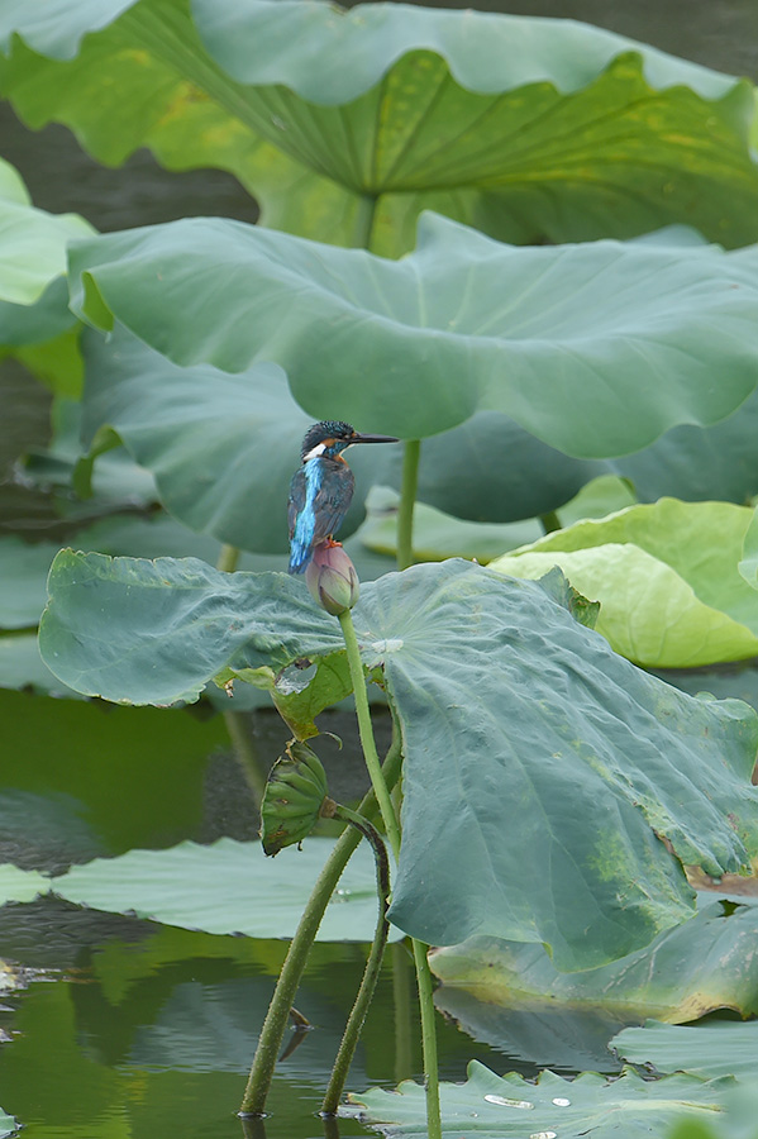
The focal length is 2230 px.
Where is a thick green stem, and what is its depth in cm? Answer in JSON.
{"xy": [304, 948], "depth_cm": 181.1}
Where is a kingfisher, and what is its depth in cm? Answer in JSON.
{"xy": [322, 487], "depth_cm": 178.4}
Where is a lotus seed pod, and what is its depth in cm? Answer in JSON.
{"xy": [291, 797], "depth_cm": 173.5}
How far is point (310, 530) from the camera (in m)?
1.758
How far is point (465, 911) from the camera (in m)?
1.655
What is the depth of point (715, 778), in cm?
185.9
